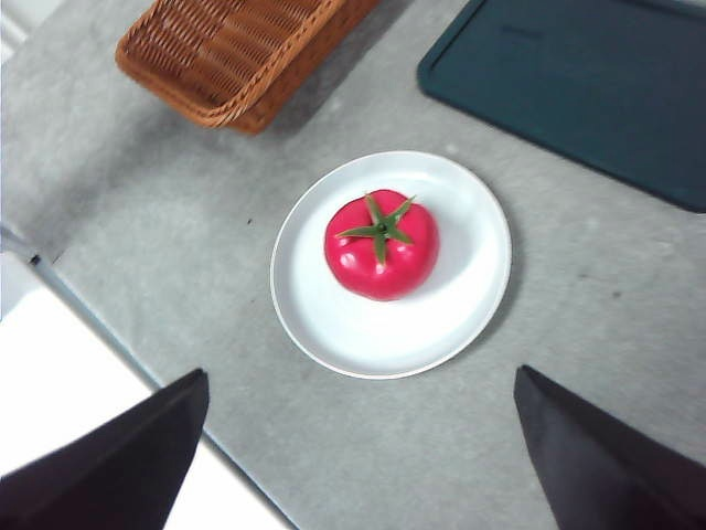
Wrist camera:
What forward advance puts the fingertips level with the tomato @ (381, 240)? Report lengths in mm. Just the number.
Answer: 209
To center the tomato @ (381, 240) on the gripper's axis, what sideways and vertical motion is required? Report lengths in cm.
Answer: right 1.2, then down 3.3
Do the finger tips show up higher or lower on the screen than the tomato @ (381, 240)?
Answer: Lower.
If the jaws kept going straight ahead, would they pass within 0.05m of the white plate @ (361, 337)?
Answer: Nope.
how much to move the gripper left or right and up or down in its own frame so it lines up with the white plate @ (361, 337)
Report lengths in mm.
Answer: left 1, then down 115
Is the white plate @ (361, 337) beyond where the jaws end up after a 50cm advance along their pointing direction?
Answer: Nope.
